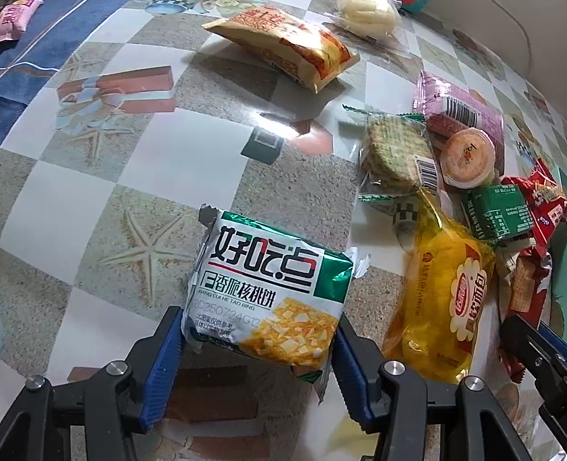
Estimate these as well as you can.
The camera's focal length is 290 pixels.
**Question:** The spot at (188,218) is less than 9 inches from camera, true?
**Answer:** Yes

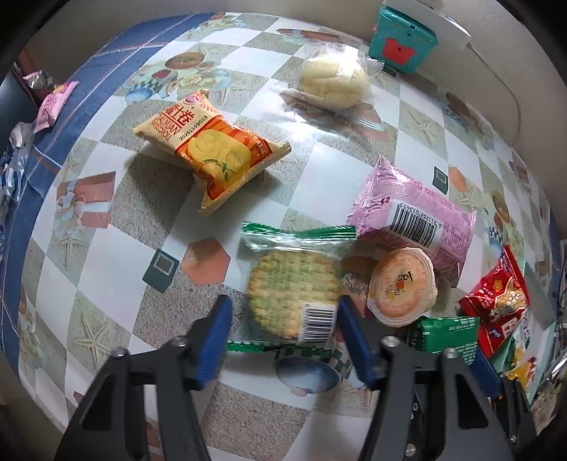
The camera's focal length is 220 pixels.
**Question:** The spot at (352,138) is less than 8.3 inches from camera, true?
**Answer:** Yes

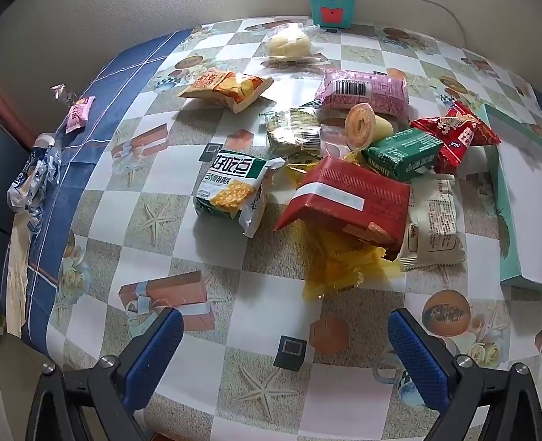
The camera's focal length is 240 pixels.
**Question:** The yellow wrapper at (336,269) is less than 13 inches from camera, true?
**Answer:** Yes

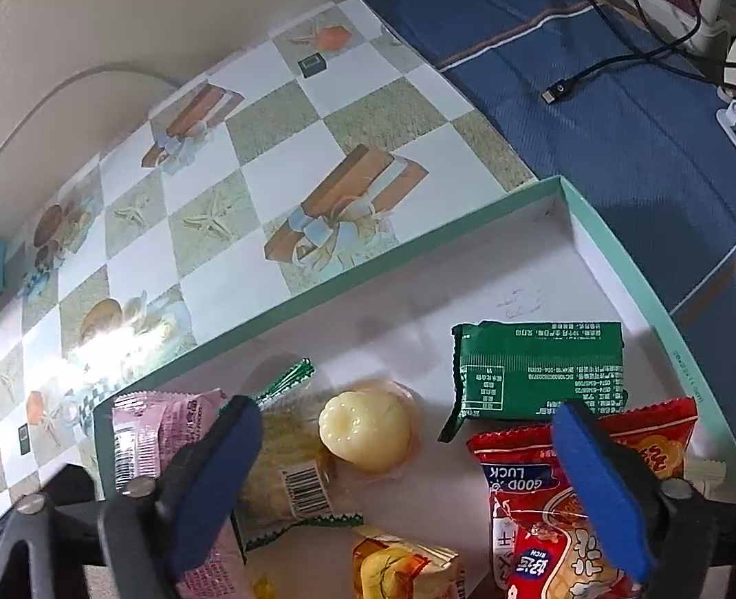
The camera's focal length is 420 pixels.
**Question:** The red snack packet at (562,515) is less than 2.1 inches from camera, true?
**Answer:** No

